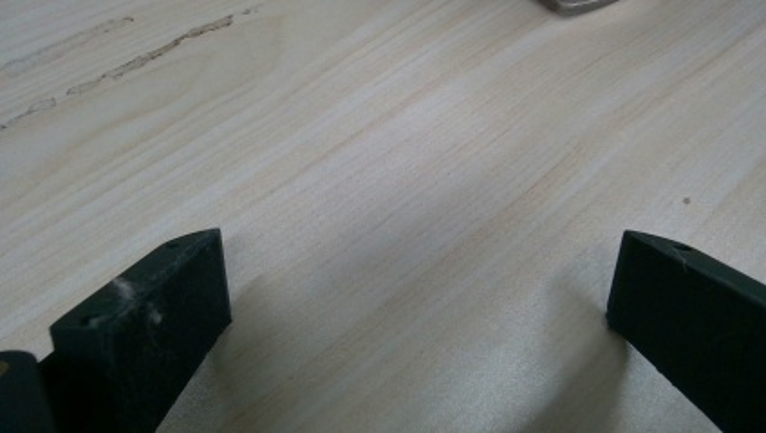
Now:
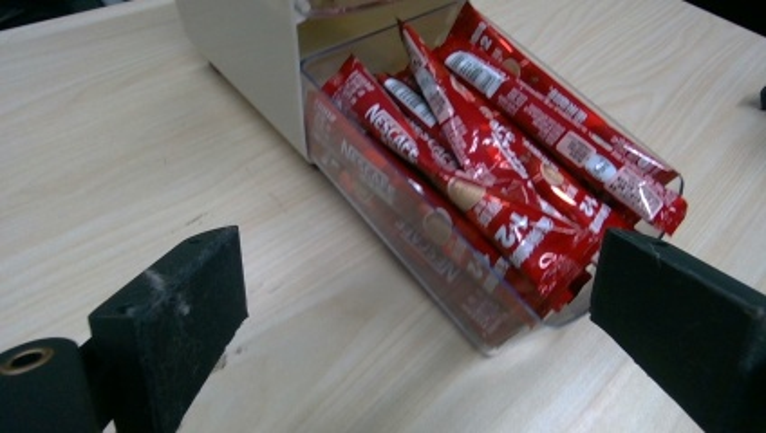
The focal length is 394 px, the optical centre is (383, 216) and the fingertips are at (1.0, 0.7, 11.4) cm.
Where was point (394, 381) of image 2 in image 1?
[444, 37]
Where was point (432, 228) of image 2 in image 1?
out of view
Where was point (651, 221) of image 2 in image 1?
out of view
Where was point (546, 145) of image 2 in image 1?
out of view
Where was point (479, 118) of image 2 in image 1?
out of view
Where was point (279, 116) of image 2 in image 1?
out of view
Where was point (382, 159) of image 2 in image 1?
out of view
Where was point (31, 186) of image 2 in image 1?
out of view
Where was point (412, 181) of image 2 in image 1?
out of view
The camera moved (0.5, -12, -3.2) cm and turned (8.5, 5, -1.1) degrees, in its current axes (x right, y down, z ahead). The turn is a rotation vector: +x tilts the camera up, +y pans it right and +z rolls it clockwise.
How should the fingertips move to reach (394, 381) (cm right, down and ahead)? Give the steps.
Match in image 1: (444, 37)
Lens distortion: small
Without the rotation = (444, 37) rotated by (-8.5, -5, 1.1) degrees = (410, 106)
Disparity in y = 106 − 381 = -275 px
Pixels from centre = 106 − 216 = -110 px
Depth = (focal length × move down − pixels from centre × move ahead) ÷ disparity = (394 × (-12) − (-110) × (-3.2)) ÷ (-275) = (-4728 − 352) ÷ (-275) = -5080 ÷ (-275) = 18.5 cm
Right of the camera = (x − centre x) × depth ÷ focal length = (394 − 383) × 18.5 ÷ 394 = 0.5 cm
Down from the camera = (y − centre y) × depth ÷ focal length = (381 − 216) × 18.5 ÷ 394 = 7.7 cm
From the fingertips = (right, down, depth) − fingertips = (0.5, 7.7, 18.5) − (1.0, 0.7, 11.4) = (-0.5, 7.0, 7.1) cm
Between the fingers? no
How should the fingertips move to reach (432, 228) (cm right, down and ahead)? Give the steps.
Match in image 1: out of view, so can't triangulate
Depth by eye ≈ 16.8 cm
Right of the camera = (x − centre x) × depth ÷ focal length = (432 − 383) × 16.8 ÷ 394 = 2.1 cm
Down from the camera = (y − centre y) × depth ÷ focal length = (228 − 216) × 16.8 ÷ 394 = 0.5 cm
From the fingertips = (right, down, depth) − fingertips = (2.1, 0.5, 16.8) − (1.0, 0.7, 11.4) = (1.1, -0.2, 5.4) cm
Between the fingers? no
